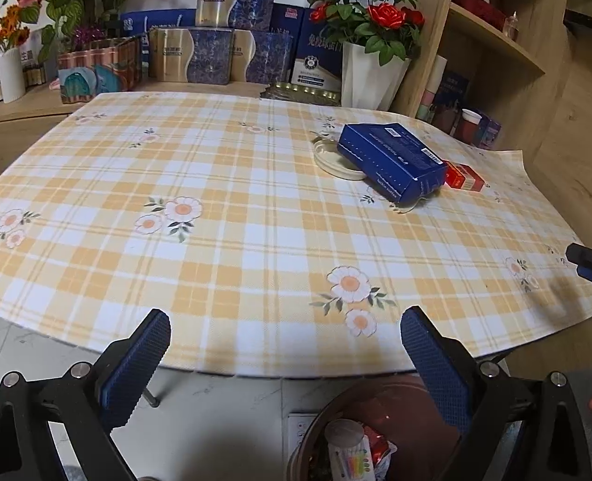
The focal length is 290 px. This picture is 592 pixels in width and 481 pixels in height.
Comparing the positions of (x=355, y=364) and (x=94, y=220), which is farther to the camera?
(x=94, y=220)

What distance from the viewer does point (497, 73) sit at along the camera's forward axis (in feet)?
2.29

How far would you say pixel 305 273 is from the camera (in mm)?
240

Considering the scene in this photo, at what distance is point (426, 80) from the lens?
55.9 cm

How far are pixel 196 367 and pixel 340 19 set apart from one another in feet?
2.27

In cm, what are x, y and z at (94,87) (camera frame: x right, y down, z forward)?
(-49.3, -37.3, 50.1)

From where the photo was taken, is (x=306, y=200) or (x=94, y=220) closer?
(x=94, y=220)

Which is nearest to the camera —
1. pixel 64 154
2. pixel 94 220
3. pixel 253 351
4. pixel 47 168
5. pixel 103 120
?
pixel 253 351

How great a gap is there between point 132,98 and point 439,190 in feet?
2.01

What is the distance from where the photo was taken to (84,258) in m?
0.20

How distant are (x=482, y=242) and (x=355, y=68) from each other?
494 millimetres

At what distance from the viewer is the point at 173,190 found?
0.28 metres

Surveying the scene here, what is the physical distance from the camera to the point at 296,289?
0.23 metres

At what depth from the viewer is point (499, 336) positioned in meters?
0.22

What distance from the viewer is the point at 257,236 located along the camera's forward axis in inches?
10.24

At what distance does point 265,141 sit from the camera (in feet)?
1.33

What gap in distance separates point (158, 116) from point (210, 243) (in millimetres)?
318

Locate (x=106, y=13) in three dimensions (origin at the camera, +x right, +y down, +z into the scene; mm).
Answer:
(-619, -742, 557)

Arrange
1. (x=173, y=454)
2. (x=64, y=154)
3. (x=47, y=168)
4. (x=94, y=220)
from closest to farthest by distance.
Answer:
(x=94, y=220)
(x=47, y=168)
(x=64, y=154)
(x=173, y=454)

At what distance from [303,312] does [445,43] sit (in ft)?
3.46

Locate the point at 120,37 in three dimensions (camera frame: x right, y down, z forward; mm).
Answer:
(-560, -649, 615)

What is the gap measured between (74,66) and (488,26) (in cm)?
103.0
